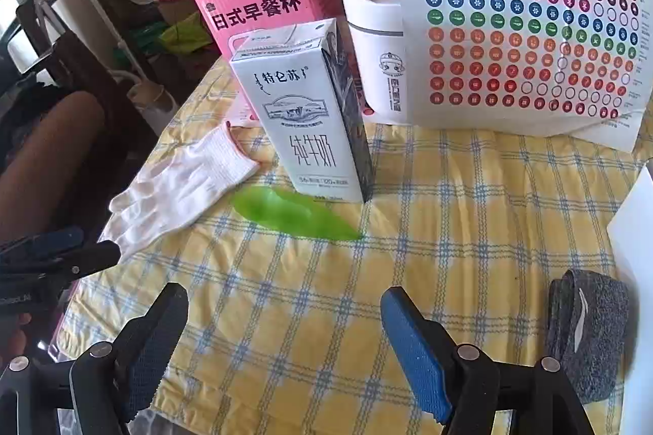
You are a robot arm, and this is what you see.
**What's the distance between the coloured sticker sheet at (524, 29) and the glove at (184, 187)?
Options: 60.9 cm | 32.4 cm | 17.3 cm | 9.2 cm**
32.4 cm

**Do you know how wide the leaf is?
Options: 3.3 cm | 5.6 cm**
3.3 cm

**Please report the distance between the lens and the glove.
Options: 47.9 cm | 29.7 cm**
29.7 cm

**dist the white canister at (375, 39) to the carton at (306, 110)?
Options: 9.1 cm | 5.3 cm | 3.1 cm**
9.1 cm

